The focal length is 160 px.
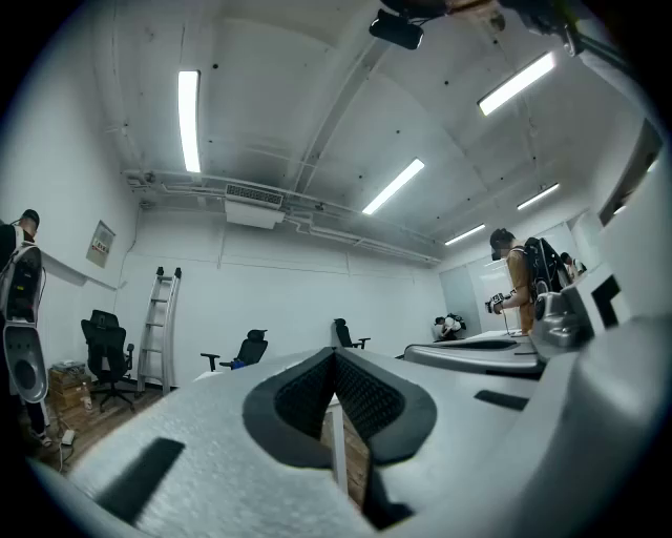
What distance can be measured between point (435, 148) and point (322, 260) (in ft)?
10.75

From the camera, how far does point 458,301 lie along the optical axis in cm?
460.0

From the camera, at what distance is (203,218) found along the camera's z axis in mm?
2538

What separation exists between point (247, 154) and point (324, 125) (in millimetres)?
1316

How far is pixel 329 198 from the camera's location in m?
3.45

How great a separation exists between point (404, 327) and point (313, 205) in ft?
12.74

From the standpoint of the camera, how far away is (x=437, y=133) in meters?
1.99

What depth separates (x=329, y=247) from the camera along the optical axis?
12.451 feet

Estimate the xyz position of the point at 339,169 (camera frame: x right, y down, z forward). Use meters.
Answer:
(0.065, -1.904, 2.751)

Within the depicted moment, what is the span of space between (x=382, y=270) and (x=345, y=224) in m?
1.65

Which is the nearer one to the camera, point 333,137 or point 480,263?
point 333,137

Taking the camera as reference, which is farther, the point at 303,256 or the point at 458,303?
the point at 458,303

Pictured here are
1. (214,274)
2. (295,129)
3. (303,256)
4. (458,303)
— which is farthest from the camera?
(458,303)

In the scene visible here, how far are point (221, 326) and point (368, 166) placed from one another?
12.759 ft

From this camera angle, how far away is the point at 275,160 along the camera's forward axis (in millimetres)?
2259

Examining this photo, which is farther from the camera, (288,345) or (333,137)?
(288,345)

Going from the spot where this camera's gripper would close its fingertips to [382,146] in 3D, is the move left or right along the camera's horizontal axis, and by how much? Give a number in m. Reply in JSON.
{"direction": "right", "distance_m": 0.806}

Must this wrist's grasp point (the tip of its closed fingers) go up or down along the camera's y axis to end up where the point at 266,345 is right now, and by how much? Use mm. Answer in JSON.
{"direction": "down", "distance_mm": 916}

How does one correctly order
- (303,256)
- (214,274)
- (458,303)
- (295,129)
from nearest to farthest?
(295,129) < (214,274) < (303,256) < (458,303)

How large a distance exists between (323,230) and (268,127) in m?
2.00

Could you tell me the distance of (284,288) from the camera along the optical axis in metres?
2.95

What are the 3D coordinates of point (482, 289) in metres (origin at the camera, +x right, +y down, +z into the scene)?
(4.557, 0.649, 3.887)

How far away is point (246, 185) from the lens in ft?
7.67

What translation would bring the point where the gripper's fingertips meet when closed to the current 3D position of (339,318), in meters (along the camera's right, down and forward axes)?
(0.062, 0.986, 3.072)

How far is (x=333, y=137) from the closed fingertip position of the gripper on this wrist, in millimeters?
2792

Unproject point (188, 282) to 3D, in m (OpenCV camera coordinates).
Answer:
(-2.514, 0.229, 2.114)

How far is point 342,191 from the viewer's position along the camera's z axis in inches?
130.26
